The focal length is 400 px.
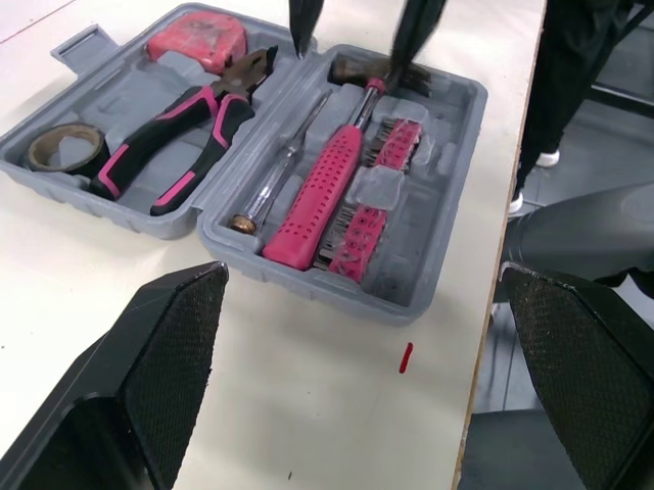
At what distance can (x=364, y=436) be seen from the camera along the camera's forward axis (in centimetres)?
17.0

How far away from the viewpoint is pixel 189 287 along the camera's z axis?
79 mm

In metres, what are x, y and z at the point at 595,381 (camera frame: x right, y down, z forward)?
(0.046, 0.024, 0.068)

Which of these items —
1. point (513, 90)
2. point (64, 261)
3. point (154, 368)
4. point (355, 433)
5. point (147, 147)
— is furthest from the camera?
point (513, 90)

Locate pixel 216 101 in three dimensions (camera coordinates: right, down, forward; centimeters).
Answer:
(-7.3, -9.2, 25.8)

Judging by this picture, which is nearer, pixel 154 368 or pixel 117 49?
pixel 154 368

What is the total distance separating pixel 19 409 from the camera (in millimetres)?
162

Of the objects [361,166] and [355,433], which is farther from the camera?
[361,166]

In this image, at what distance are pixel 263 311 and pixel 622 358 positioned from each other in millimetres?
154

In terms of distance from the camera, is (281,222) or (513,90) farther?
(513,90)

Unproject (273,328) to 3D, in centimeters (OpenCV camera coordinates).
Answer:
(-2.7, 4.0, 19.1)

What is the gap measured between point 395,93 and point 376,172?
0.094m

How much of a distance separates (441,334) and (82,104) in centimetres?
25.5

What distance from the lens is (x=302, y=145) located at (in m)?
0.248

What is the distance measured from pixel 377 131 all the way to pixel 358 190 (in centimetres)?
5.9

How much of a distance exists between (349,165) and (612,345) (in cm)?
18.5

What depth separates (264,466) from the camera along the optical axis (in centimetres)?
16.0

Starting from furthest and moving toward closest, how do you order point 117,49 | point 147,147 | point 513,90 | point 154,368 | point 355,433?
point 513,90 → point 117,49 → point 147,147 → point 355,433 → point 154,368

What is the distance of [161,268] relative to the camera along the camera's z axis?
20.2 centimetres

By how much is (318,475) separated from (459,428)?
6.5cm

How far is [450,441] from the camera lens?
173mm

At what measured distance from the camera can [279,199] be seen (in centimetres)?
22.4

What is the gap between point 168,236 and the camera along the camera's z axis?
0.679 ft
